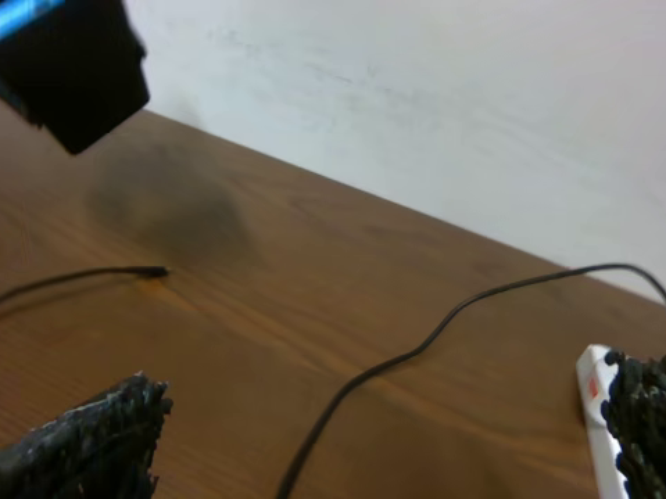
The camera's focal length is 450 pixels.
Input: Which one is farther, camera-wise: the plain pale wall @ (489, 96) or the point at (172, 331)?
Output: My answer is the plain pale wall @ (489, 96).
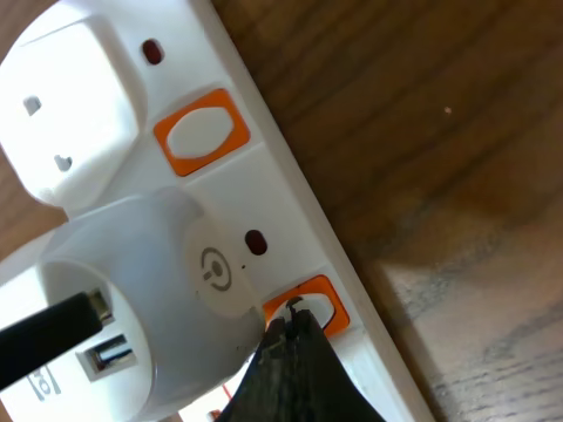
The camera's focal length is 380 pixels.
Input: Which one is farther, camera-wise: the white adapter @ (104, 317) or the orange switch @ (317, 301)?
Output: My answer is the orange switch.
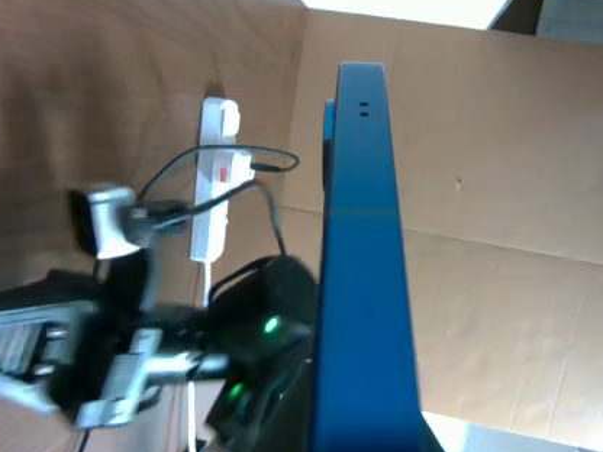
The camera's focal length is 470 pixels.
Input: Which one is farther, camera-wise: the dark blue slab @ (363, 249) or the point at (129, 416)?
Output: My answer is the point at (129, 416).
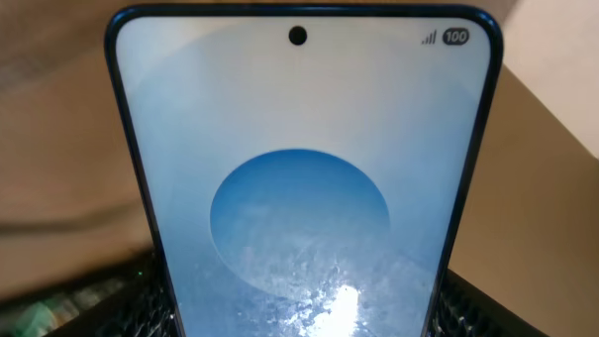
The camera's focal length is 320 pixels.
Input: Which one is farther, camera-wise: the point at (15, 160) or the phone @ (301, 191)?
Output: My answer is the point at (15, 160).
